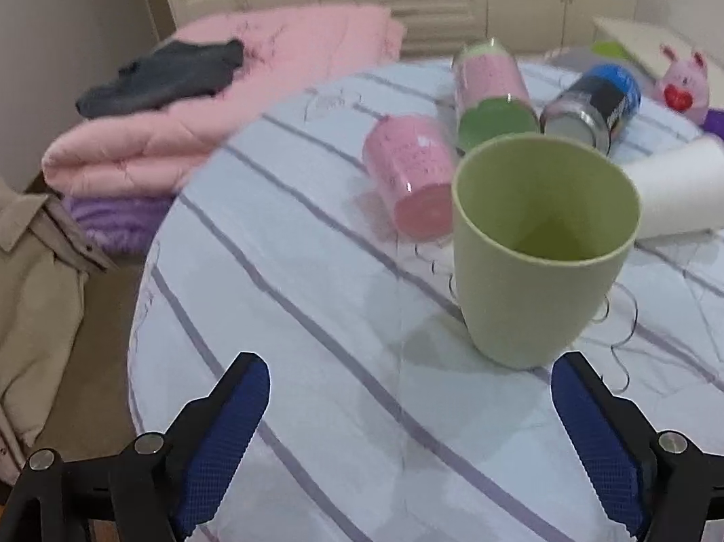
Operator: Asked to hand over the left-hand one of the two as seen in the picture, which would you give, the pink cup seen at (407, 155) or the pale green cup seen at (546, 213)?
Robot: The pink cup.
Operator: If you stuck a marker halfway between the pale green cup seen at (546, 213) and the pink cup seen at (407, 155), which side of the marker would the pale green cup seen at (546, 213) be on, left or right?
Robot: Right.
